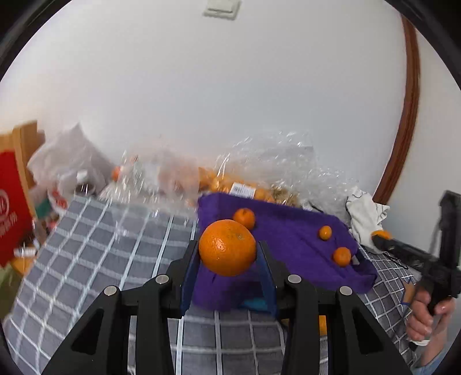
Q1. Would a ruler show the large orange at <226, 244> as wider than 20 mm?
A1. yes

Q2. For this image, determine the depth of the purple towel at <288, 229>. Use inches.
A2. Close to 14.5 in.

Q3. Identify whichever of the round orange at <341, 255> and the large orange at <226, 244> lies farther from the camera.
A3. It's the round orange.

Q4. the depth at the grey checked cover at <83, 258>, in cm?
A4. About 18.1 cm.

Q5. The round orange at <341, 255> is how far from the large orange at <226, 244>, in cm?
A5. Around 30.2 cm, point to point.

